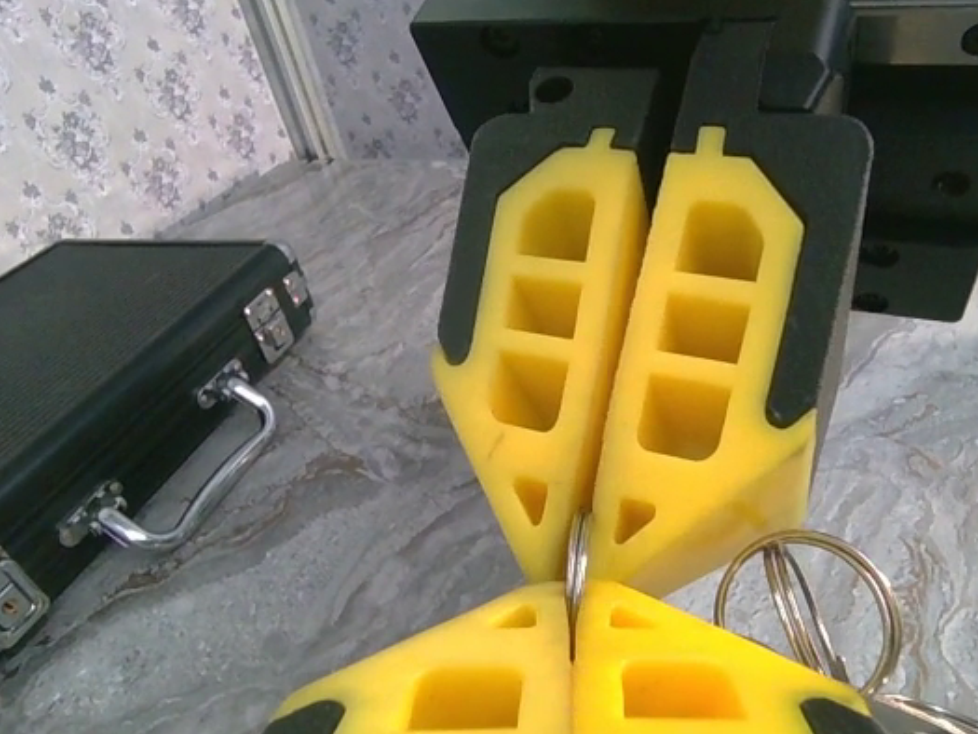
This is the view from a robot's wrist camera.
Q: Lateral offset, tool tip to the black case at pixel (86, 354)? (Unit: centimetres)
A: Left by 25.0 cm
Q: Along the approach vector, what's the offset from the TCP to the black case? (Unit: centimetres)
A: Approx. 26.9 cm
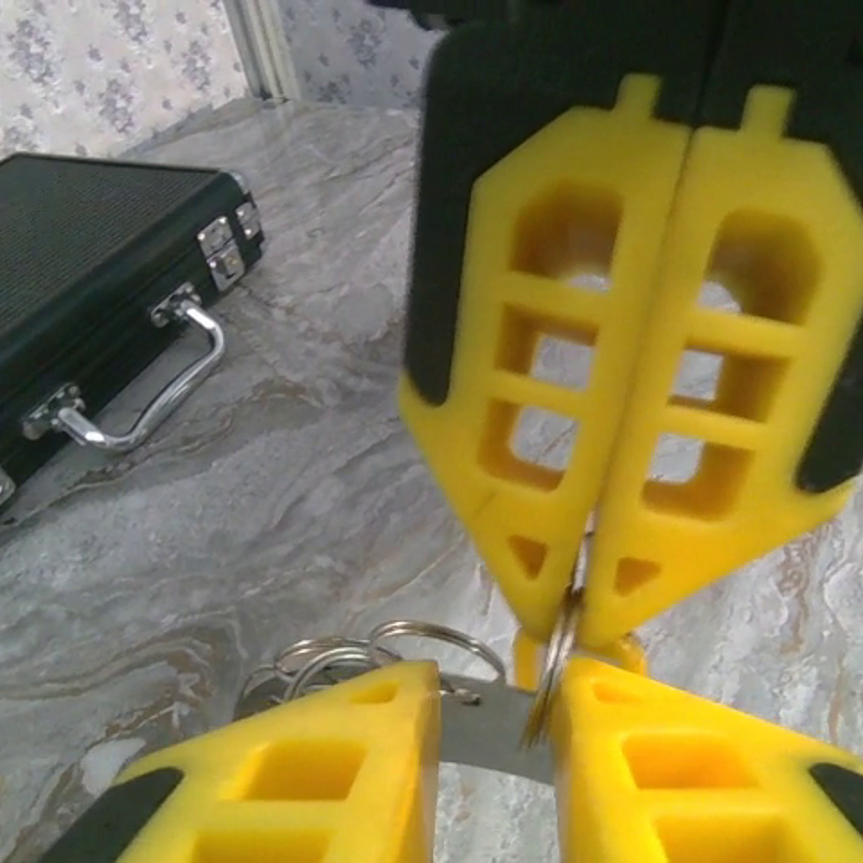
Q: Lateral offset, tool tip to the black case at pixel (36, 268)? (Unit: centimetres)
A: Left by 24.3 cm
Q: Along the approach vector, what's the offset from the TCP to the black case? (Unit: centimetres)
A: Approx. 30.4 cm
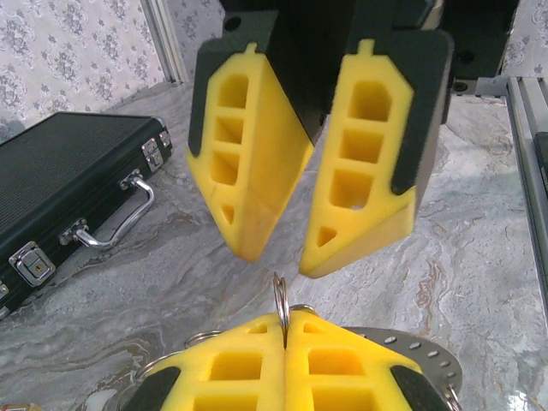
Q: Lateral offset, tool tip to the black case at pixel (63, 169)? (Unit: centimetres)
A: Left by 24.9 cm
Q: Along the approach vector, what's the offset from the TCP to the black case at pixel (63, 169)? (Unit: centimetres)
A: Approx. 28.9 cm
